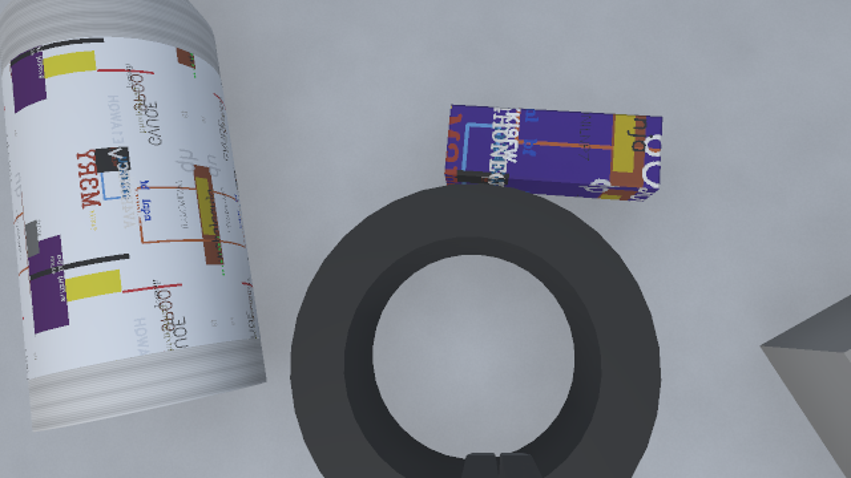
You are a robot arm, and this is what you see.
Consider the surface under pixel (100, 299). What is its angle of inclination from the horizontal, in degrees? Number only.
10

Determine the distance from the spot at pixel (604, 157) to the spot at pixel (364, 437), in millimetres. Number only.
122

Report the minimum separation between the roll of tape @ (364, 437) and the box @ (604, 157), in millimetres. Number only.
9

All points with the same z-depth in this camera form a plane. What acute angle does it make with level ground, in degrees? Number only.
10

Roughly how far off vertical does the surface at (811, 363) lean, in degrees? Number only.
0

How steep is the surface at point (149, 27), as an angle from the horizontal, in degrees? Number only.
47

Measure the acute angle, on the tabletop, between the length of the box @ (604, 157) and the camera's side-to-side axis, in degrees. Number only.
6

